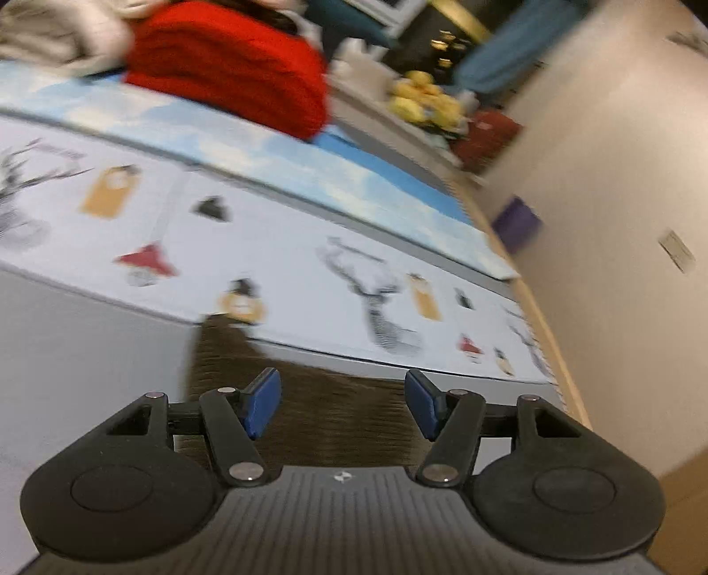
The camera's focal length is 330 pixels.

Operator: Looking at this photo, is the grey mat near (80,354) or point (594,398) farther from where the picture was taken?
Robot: point (594,398)
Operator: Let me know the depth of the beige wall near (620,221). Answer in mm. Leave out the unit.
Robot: 1003
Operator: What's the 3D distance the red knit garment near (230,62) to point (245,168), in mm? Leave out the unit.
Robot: 293
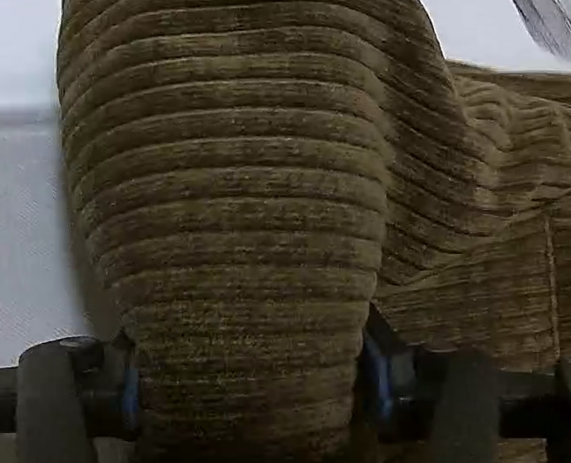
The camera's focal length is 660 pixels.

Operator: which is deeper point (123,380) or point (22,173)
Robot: point (22,173)
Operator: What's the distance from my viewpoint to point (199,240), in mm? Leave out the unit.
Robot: 124
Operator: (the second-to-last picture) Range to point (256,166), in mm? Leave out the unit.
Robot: 619
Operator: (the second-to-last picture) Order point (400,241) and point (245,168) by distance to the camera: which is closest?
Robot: point (245,168)
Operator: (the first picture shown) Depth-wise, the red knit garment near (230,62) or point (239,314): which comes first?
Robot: point (239,314)
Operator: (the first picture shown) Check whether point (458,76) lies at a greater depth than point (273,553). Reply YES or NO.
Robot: YES
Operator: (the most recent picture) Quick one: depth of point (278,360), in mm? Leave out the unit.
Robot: 126
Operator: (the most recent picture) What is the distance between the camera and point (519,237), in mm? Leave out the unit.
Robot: 189
